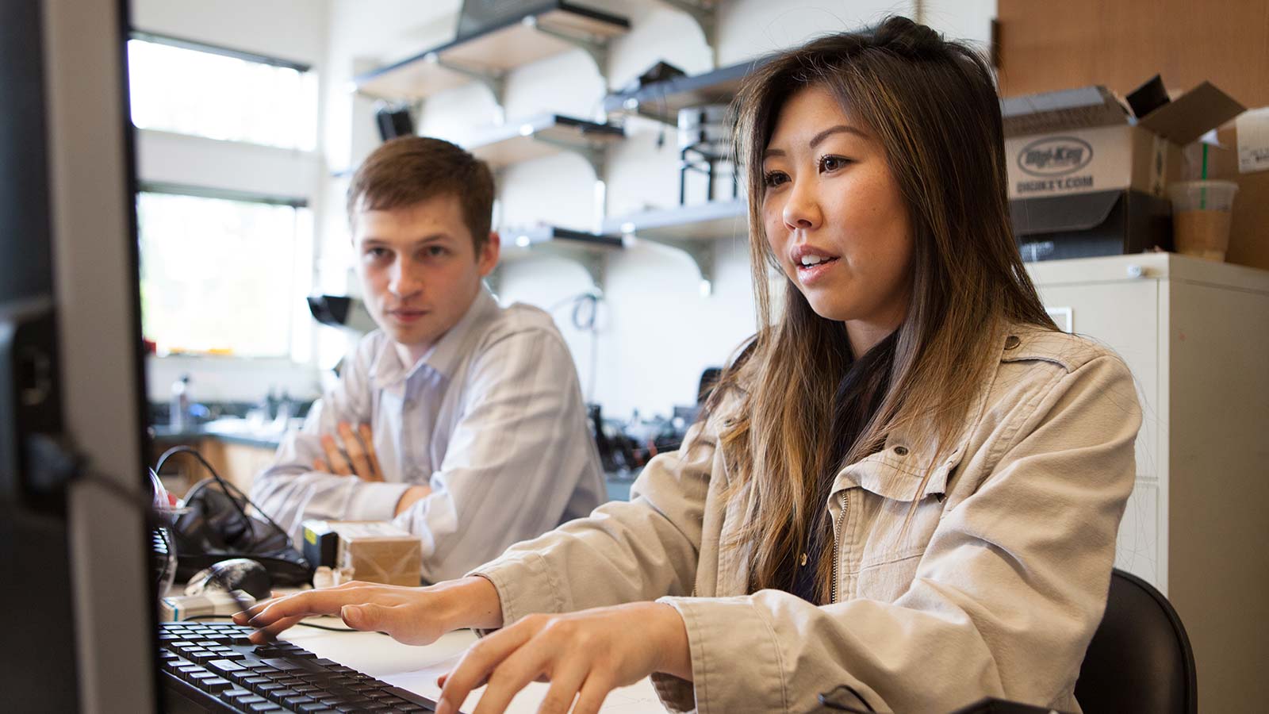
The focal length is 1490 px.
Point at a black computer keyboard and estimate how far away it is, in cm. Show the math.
Position in the image: (263, 675)
Endpoints: (159, 657), (435, 705)
Size in pixels = √((435 − 159)² + (705 − 657)²) = 280 px
Real size ≈ 19.6 cm
Distance = focal length × real size ÷ size in pixels = 1490 × 19.6 ÷ 280 = 104.3 cm
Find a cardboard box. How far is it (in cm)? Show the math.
Position in the image: (1102, 141)
Endpoints: (1006, 154), (1241, 111)
Size in pixels = √((1241 − 1006)² + (154 − 111)²) = 239 px
Real size ≈ 31.2 cm
Distance = focal length × real size ÷ size in pixels = 1490 × 31.2 ÷ 239 = 194.5 cm
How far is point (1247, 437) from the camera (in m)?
1.942
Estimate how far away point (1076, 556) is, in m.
1.039
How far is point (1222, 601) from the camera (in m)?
1.893
